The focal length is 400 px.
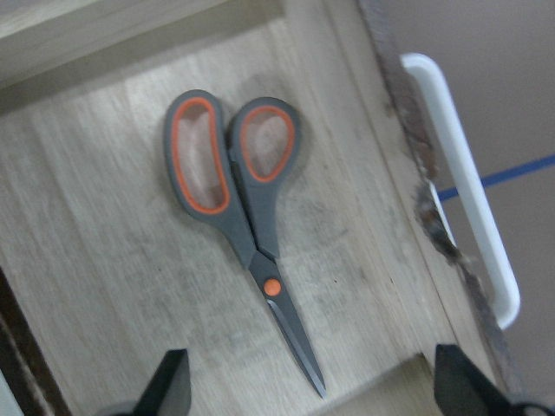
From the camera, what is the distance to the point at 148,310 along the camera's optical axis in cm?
23.2

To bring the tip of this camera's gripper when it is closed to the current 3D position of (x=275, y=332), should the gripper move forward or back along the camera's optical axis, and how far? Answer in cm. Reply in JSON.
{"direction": "forward", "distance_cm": 8.5}

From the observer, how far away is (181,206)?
0.758 feet

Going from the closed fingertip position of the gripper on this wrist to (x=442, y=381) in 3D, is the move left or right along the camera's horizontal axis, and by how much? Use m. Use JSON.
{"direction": "right", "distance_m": 0.044}

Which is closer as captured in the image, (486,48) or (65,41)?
(65,41)

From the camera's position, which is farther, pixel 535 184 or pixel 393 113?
pixel 535 184

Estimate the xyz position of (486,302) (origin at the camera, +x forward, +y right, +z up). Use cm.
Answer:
(19.3, 10.0, -4.5)

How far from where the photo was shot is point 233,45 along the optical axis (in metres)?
0.229

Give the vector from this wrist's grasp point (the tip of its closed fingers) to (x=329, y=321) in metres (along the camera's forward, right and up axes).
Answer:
(0.090, 0.020, -0.012)

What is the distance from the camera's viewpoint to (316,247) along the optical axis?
0.246 meters

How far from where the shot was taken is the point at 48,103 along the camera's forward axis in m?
0.214

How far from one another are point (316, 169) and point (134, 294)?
12.8 centimetres

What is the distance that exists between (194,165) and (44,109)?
0.083 m

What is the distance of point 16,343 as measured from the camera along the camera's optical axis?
148 mm

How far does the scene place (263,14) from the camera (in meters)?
0.230

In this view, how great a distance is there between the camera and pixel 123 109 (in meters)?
0.221

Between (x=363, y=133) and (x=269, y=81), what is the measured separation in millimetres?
63

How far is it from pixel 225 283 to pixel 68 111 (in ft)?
0.422

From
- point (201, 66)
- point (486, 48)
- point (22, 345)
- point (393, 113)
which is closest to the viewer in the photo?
point (22, 345)

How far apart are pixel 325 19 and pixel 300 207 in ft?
0.338

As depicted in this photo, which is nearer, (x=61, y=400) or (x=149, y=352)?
(x=61, y=400)

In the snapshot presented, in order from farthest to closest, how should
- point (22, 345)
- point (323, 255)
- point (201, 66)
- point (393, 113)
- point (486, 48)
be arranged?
point (486, 48)
point (323, 255)
point (201, 66)
point (393, 113)
point (22, 345)

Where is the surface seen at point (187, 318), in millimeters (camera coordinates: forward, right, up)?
(236, -53, -64)

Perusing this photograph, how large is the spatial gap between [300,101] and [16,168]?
16.1 centimetres

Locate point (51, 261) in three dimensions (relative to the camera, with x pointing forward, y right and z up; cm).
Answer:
(22.2, -12.5, -2.9)

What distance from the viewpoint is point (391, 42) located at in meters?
0.176

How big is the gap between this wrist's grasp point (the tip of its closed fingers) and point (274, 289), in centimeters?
7.8
